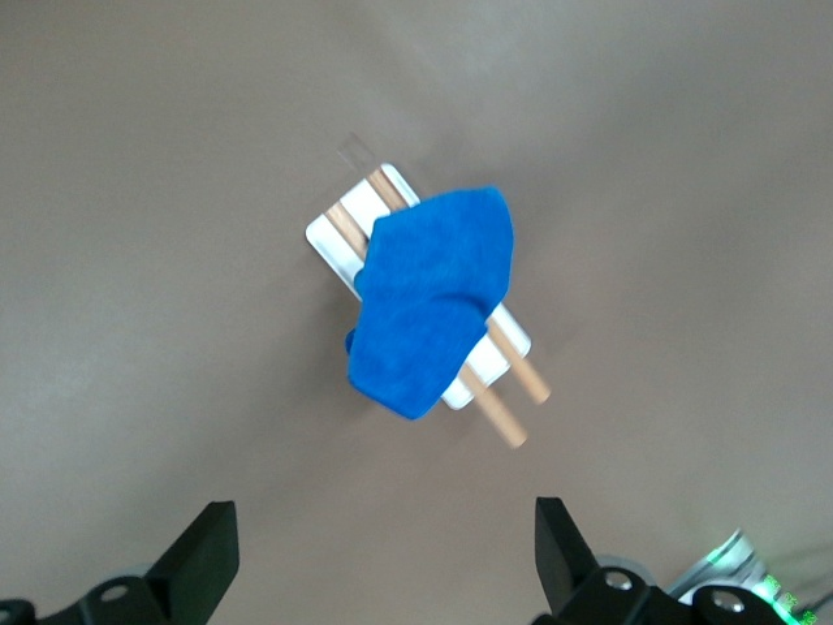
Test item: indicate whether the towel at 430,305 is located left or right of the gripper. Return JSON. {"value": "right"}
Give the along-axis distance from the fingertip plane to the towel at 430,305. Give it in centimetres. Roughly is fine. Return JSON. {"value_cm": 18}
